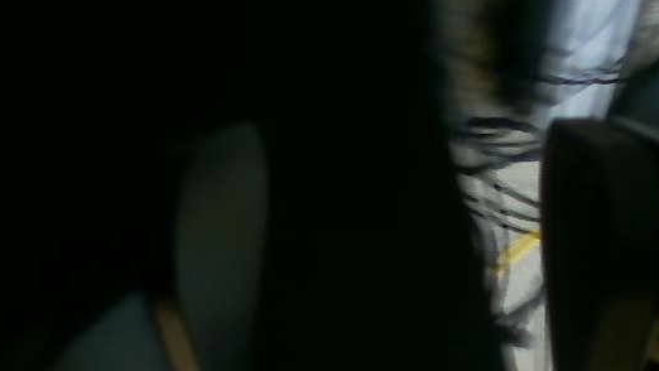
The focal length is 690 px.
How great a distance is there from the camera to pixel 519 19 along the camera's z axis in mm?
632

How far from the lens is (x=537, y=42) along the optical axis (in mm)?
638

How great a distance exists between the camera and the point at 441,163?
35.2 cm

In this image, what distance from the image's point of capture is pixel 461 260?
11.75 inches

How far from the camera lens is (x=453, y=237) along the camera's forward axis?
0.31 metres

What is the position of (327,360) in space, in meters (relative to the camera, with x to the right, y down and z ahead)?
(0.000, 0.064, 0.252)

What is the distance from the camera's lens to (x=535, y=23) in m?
0.63

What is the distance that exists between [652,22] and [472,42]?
18.6 cm

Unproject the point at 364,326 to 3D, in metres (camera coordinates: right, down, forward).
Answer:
(0.014, 0.055, 0.268)

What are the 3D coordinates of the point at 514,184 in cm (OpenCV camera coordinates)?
(19.9, 0.0, 71.6)

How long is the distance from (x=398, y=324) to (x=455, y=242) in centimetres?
5.6

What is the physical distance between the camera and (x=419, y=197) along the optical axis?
1.088 feet

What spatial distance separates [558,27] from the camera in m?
0.62

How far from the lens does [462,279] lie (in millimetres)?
290
